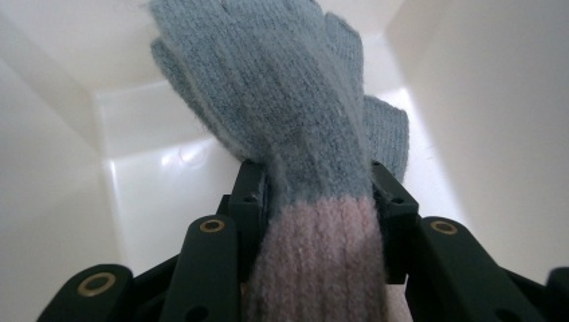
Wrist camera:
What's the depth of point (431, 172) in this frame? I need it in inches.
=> 7.9 in
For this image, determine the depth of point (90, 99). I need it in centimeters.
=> 18.6 cm
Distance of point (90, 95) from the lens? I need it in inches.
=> 7.3 in
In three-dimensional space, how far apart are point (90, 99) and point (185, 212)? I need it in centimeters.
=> 9.6 cm
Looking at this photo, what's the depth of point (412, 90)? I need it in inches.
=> 8.4 in
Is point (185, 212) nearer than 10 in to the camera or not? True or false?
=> True
